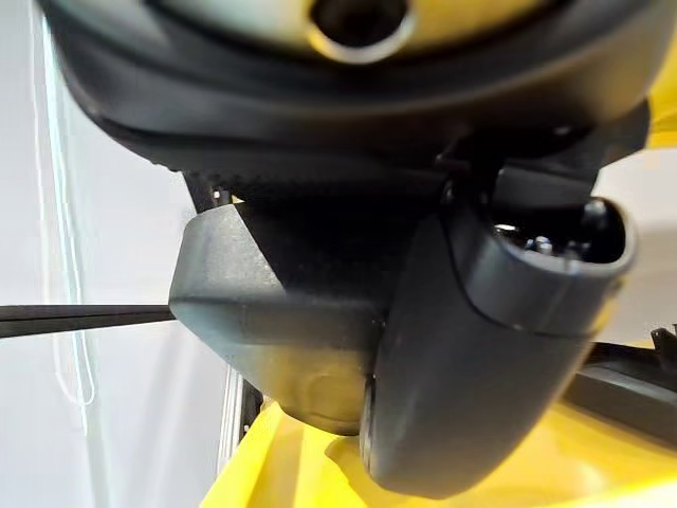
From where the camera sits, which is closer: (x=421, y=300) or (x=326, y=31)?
(x=326, y=31)

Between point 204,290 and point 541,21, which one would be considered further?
point 204,290

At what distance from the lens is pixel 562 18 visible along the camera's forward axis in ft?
0.133

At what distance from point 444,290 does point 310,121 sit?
1.54 inches

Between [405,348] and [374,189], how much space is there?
36 mm

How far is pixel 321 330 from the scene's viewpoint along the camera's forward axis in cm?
8.0

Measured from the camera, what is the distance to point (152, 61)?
0.150ft

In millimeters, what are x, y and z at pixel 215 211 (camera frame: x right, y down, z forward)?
(-38, -15, 90)

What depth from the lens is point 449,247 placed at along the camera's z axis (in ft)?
0.200

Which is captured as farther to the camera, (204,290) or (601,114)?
(204,290)

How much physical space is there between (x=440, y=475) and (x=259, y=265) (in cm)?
7.5

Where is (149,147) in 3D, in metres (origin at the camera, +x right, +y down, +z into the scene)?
(-0.037, -0.022, 0.059)

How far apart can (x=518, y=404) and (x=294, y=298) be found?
0.178ft

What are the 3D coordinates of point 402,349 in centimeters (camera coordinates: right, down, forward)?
(1.2, 1.9, 7.3)

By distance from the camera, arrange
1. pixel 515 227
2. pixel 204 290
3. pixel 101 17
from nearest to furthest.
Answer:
pixel 101 17 < pixel 515 227 < pixel 204 290

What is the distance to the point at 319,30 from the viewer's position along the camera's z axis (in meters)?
0.043

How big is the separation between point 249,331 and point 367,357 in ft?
0.105

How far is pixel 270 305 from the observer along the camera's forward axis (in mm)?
78

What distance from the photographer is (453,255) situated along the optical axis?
60 mm

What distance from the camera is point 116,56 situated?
0.045 m

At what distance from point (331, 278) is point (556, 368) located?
50 millimetres

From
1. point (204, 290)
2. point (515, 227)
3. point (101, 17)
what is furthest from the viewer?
point (204, 290)

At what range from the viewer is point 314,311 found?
0.077 meters
